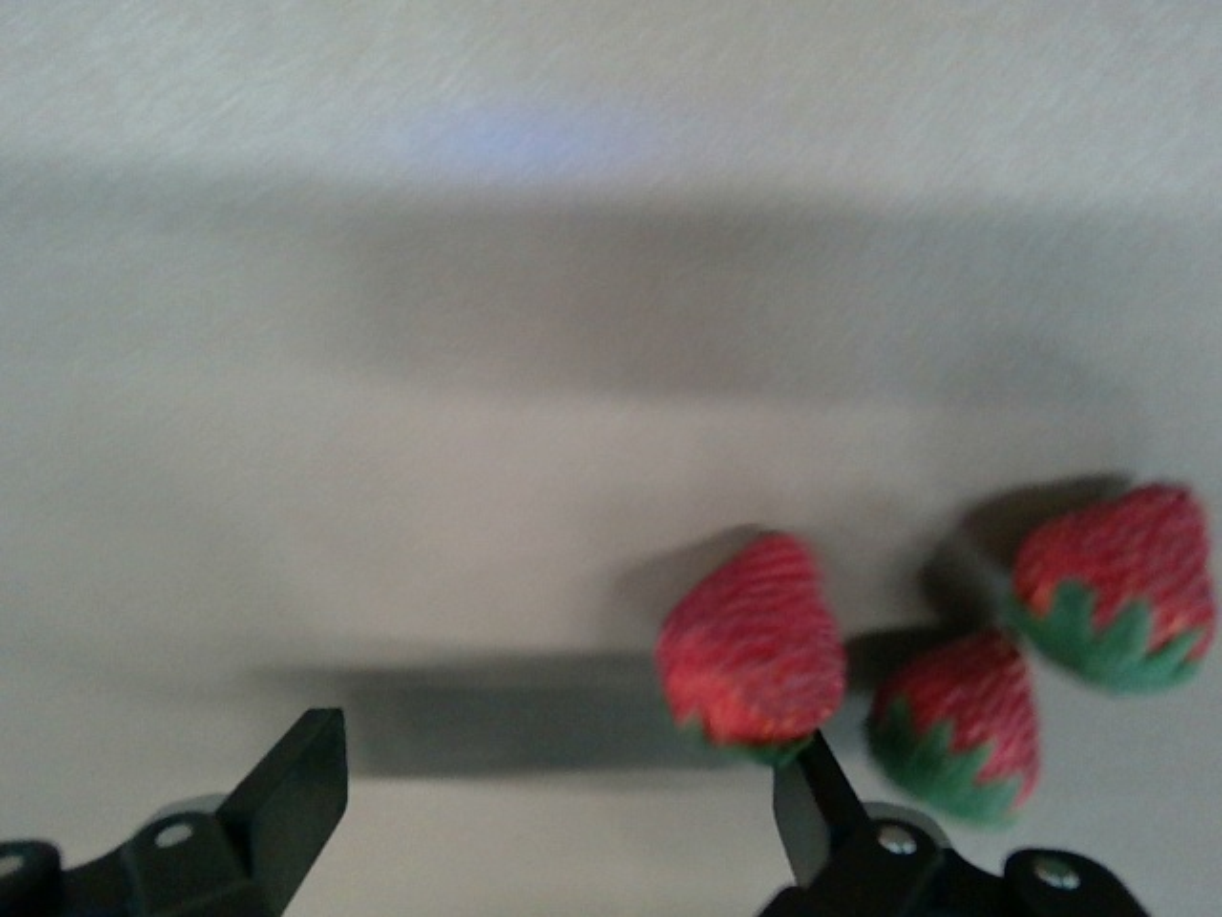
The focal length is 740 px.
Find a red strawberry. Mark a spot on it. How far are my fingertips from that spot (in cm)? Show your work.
Where the fingertips would meet: pixel (567, 730), depth ≈ 16.4 cm
Red strawberry: pixel (951, 726), depth ≈ 13.5 cm
Forward = object depth − fingertip depth = 13.5 − 16.4 = -2.9 cm
Right of the fingertips ≈ 7.3 cm
Down from the fingertips ≈ -1.1 cm
Straight-line distance = √(forward² + right² + down²) = √((-2.9)² + 7.3² + (-1.1)²) = 7.9 cm
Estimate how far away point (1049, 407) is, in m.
0.134
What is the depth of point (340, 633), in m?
0.147
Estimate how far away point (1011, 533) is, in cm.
14.3
